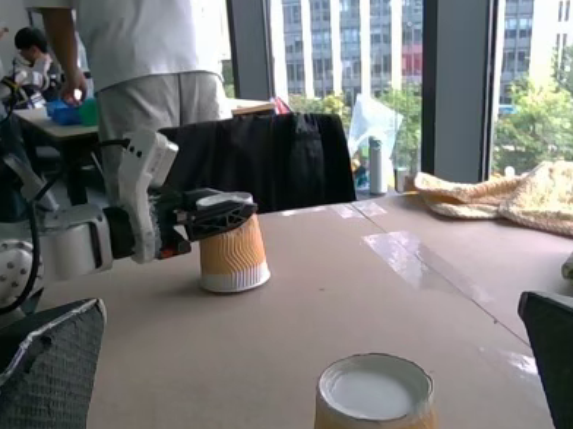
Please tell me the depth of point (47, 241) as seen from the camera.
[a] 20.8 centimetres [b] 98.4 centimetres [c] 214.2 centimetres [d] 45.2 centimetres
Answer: d
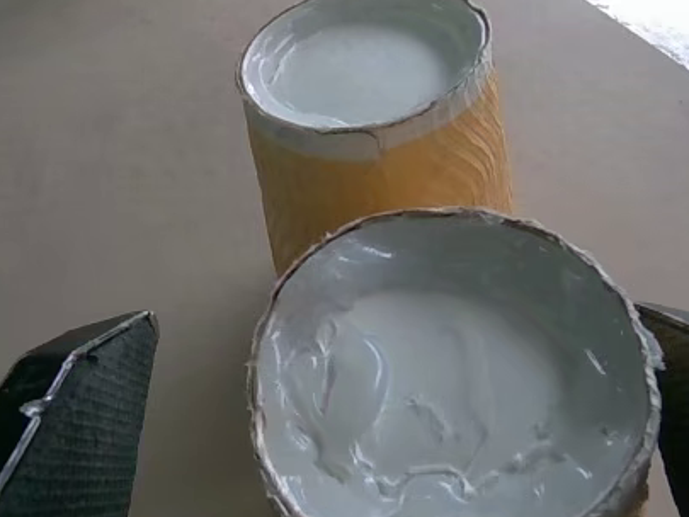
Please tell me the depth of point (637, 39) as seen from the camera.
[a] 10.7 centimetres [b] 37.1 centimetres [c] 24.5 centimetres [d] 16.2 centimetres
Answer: c
